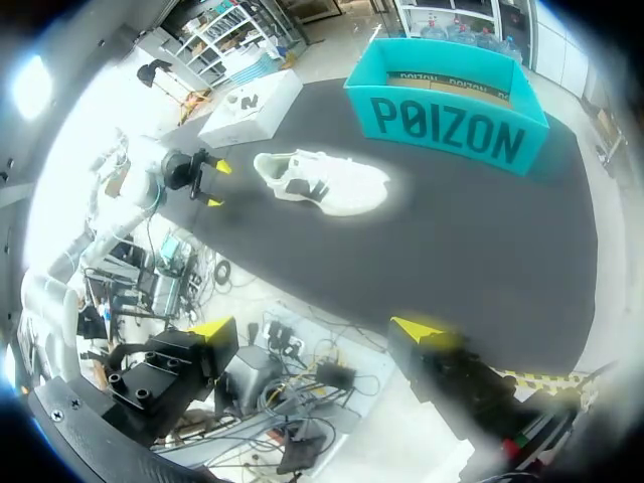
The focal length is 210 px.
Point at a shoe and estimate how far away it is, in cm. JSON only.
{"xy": [347, 188], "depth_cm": 36.4}
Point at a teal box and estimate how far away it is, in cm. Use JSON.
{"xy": [479, 130], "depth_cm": 25.6}
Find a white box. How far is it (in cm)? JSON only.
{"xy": [233, 125], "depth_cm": 58.8}
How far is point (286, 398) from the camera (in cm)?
91.0
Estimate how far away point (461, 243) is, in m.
0.32
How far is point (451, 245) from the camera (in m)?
0.32
